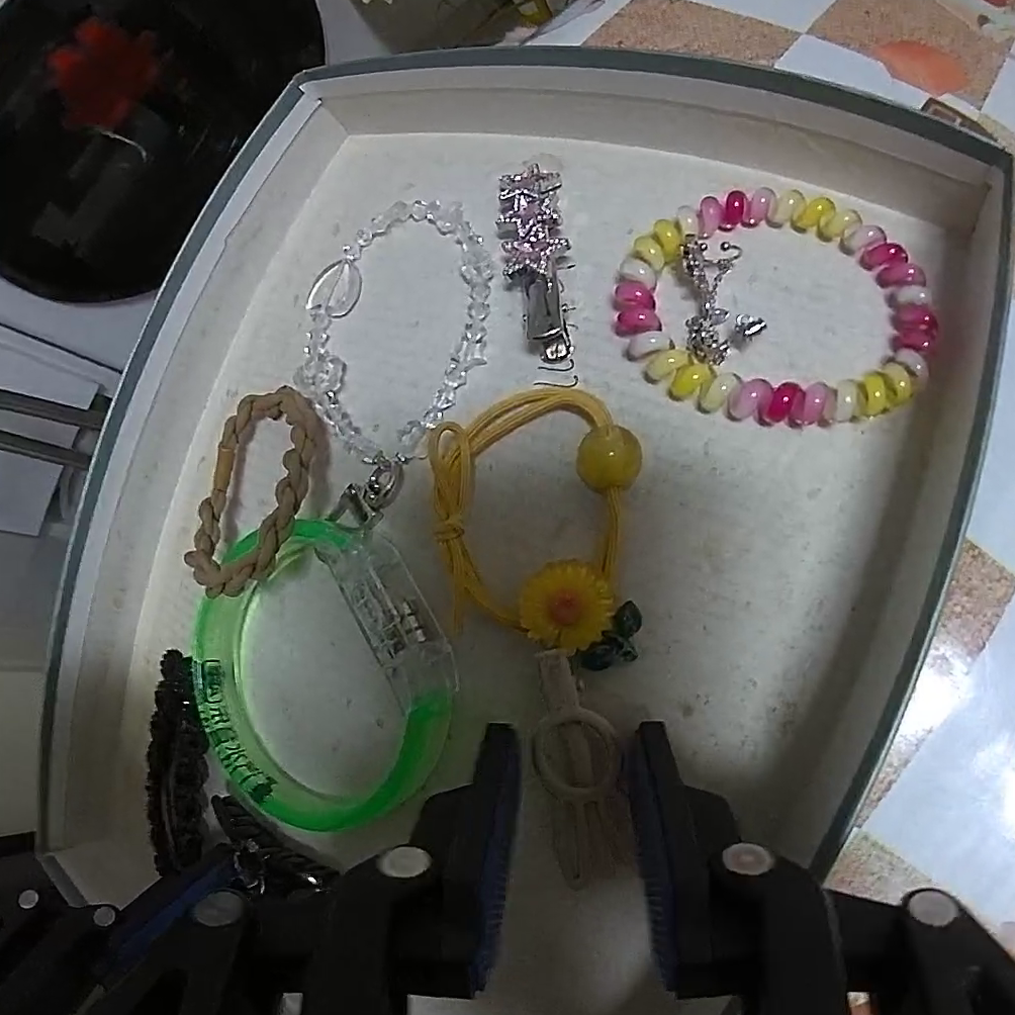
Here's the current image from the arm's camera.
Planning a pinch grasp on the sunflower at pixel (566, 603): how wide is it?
0.019m
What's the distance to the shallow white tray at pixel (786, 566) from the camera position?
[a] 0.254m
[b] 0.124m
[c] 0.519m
[b] 0.124m
